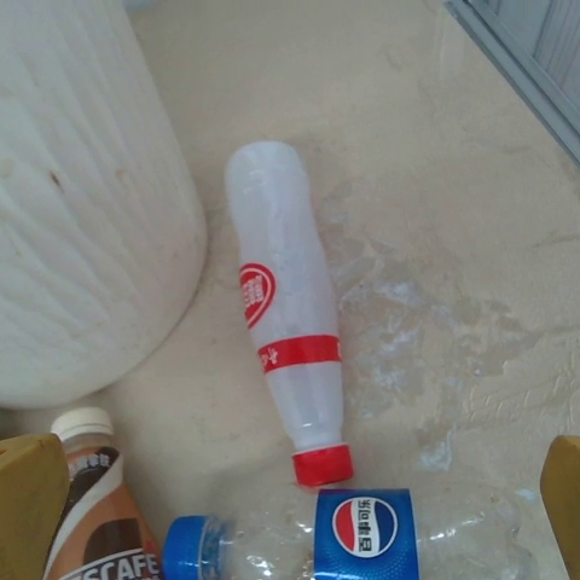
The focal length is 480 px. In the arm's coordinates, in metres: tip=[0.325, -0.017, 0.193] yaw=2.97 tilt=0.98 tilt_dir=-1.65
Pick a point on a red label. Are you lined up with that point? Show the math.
Red label: pixel (256, 278)
Going straight down, the gripper lands at: (344, 509)
Offset right in the image ~ -0.045 m
Offset up in the image ~ 0.118 m
Image right, in the arm's axes = (cos(yaw), sin(yaw)) = (cos(2.97), sin(2.97)) = (-0.985, 0.171)
Image up, in the arm's axes = (-sin(yaw), cos(yaw)) = (-0.171, -0.985)
Move = offset right * image right + offset up * image up = -0.045 * (-0.985, 0.171) + 0.118 * (-0.171, -0.985) = (0.024, -0.124) m
Target = tip + move = (0.325, -0.017) + (0.024, -0.124) = (0.349, -0.141) m
Length of the move = sqrt(0.024**2 + (-0.124)**2) = 0.126 m
Lined up (within 0.02 m)? 0.126 >= 0.02, so no
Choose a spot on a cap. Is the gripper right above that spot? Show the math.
Cap: pixel (325, 465)
Going straight down, the gripper lands at: (344, 509)
Offset right in the image ~ -0.010 m
Offset up in the image ~ 0.022 m
Image right, in the arm's axes = (cos(yaw), sin(yaw)) = (cos(2.97), sin(2.97)) = (-0.985, 0.171)
Image up, in the arm's axes = (-sin(yaw), cos(yaw)) = (-0.171, -0.985)
Move = offset right * image right + offset up * image up = -0.010 * (-0.985, 0.171) + 0.022 * (-0.171, -0.985) = (0.006, -0.023) m
Target = tip + move = (0.325, -0.017) + (0.006, -0.023) = (0.331, -0.040) m
Length of the move = sqrt(0.006**2 + (-0.023)**2) = 0.024 m
Lined up (within 0.02 m)? 0.024 >= 0.02, so no
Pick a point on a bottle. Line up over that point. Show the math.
Bottle: pixel (291, 313)
Going straight down, the gripper lands at: (344, 509)
Offset right in the image ~ -0.025 m
Offset up in the image ~ 0.096 m
Image right, in the arm's axes = (cos(yaw), sin(yaw)) = (cos(2.97), sin(2.97)) = (-0.985, 0.171)
Image up, in the arm's axes = (-sin(yaw), cos(yaw)) = (-0.171, -0.985)
Move = offset right * image right + offset up * image up = -0.025 * (-0.985, 0.171) + 0.096 * (-0.171, -0.985) = (0.008, -0.099) m
Target = tip + move = (0.325, -0.017) + (0.008, -0.099) = (0.333, -0.116) m
Length of the move = sqrt(0.008**2 + (-0.099)**2) = 0.099 m
Lined up to begin with (within 0.02 m)? 0.099 >= 0.02, so no
